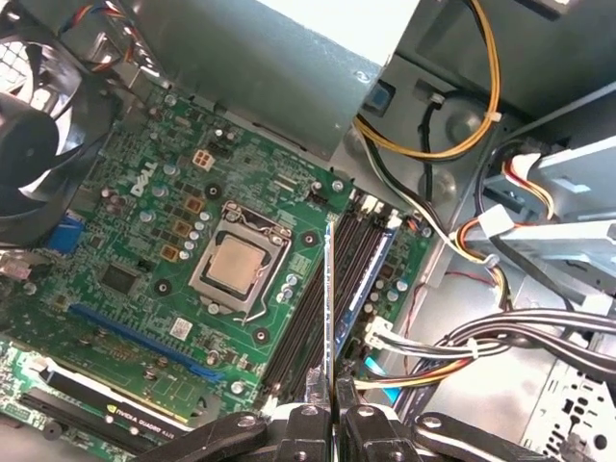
### The surface at (277, 78) is how far from the surface at (264, 120)?
[A] 77 millimetres [B] 113 millimetres
A

### Which object lies further away from the lens, the surface at (277, 78) or the surface at (465, 257)?
[A] the surface at (277, 78) [B] the surface at (465, 257)
B

### how far away is the surface at (216, 224) from the camera in this shot
[A] 163 millimetres [B] 100 millimetres [C] 265 millimetres
C

